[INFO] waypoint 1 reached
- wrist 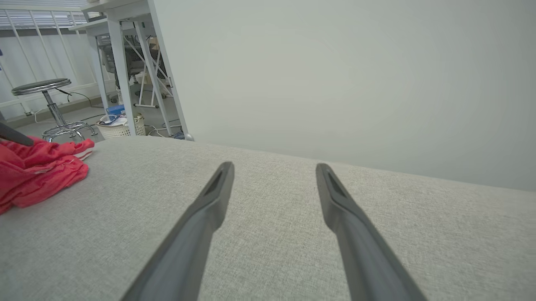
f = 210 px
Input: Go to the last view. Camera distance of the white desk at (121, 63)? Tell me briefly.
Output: Estimated at 1.004 m.
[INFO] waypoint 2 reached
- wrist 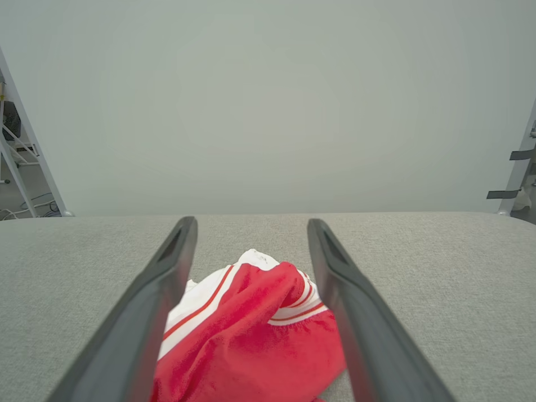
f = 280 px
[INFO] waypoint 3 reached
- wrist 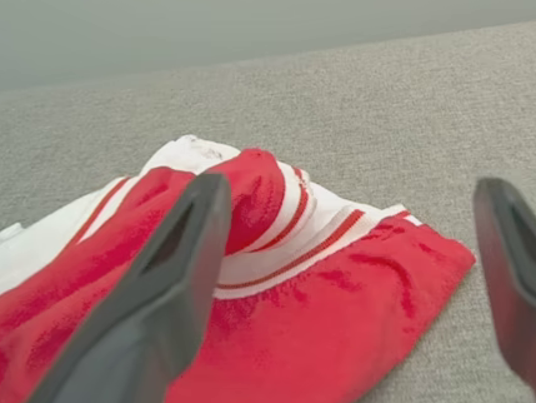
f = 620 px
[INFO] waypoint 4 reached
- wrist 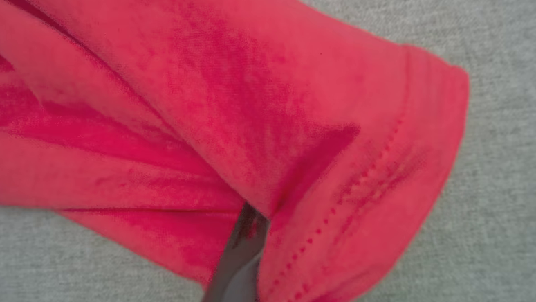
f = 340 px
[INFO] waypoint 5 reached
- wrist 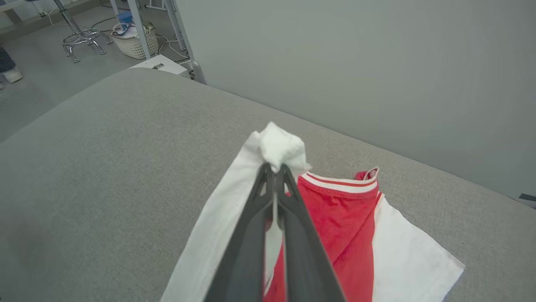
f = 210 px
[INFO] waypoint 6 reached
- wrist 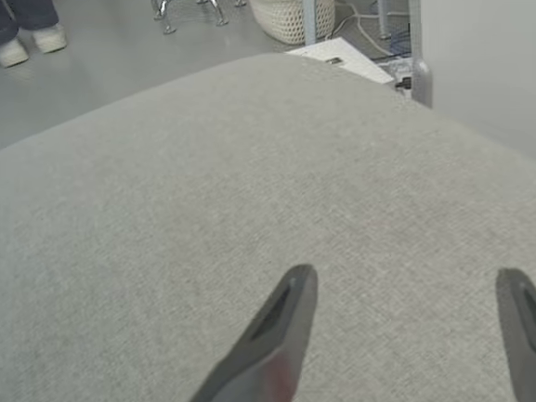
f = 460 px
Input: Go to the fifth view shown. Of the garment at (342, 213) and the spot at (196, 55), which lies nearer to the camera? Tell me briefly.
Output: Looks like the garment at (342, 213).
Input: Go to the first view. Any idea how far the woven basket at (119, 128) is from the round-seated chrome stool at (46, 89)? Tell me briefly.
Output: Best guess: 0.520 m.
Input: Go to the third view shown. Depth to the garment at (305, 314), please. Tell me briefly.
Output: About 0.204 m.
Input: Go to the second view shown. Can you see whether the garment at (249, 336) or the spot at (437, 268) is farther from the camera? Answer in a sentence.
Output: The spot at (437, 268), it's more distant.
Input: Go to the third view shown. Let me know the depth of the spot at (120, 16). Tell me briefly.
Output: Depth: 0.659 m.
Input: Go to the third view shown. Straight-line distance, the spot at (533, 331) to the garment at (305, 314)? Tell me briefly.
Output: Roughly 0.130 m in a straight line.
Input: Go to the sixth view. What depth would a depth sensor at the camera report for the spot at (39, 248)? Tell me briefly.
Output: Looks like 0.354 m.
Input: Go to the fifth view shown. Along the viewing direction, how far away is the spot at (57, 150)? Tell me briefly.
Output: Roughly 0.395 m.
